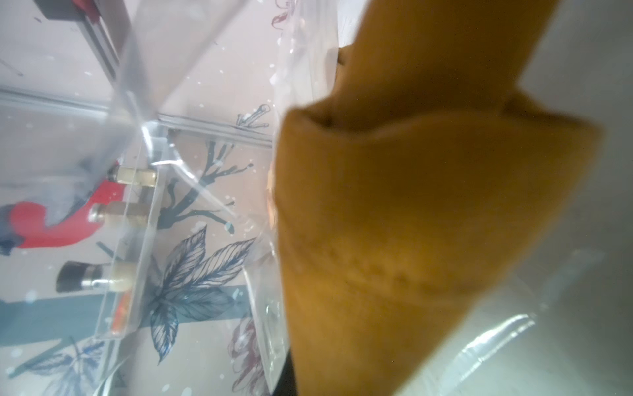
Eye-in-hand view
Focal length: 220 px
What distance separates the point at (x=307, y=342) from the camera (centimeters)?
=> 7.5 cm
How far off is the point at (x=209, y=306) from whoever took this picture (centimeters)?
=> 62.9 cm
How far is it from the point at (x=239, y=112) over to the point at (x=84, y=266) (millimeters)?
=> 515 mm
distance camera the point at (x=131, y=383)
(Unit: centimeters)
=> 53.0 cm
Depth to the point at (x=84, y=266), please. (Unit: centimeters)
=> 47.9 cm
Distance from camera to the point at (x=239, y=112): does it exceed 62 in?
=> no
